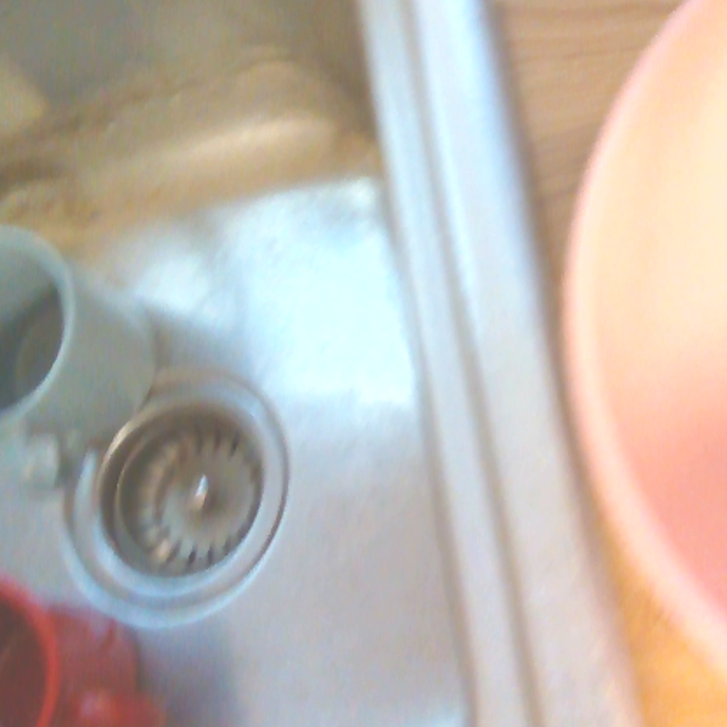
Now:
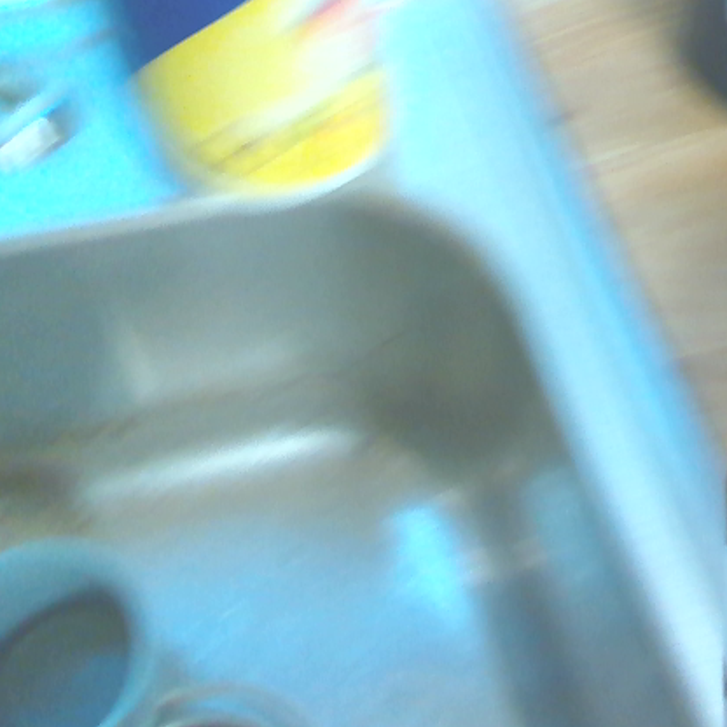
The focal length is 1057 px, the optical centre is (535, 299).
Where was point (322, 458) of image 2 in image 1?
[300, 149]
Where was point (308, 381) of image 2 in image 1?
[265, 67]
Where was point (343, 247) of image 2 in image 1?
out of view
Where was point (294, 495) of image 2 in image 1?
[277, 185]
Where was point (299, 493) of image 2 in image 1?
[282, 183]
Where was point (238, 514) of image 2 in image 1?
[227, 203]
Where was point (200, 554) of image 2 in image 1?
[193, 241]
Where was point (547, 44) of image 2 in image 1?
out of view
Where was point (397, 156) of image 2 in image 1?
out of view
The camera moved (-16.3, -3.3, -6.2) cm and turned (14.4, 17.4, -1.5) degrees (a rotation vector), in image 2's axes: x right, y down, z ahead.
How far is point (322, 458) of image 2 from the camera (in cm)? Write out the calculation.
In image 1: (300, 149)
Lens distortion: small
With the camera's turn undone = (300, 149) rotated by (-14.4, -17.4, 1.5) degrees = (-72, 405)
Parallax in x = -72 - 322 = -394 px
Pixels from centre = -72 - 535 = -607 px
Depth = (focal length * move right - pixels from centre * move ahead) / parallax = (1057 * (-16.3) - (-607) * (-6.2)) / (-394) = (-17229.1 - 3763.4) / (-394) = -20992.5 / (-394) = 53.3 cm
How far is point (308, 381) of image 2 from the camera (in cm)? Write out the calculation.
In image 1: (265, 67)
Lens distortion: small
With the camera's turn undone = (265, 67) rotated by (-14.4, -17.4, 1.5) degrees = (-103, 313)
Parallax in x = -103 - 308 = -411 px
Pixels from centre = -103 - 535 = -638 px
Depth = (focal length * move right - pixels from centre * move ahead) / parallax = (1057 * (-16.3) - (-638) * (-6.2)) / (-411) = (-17229.1 - 3955.6) / (-411) = -21184.7 / (-411) = 51.5 cm
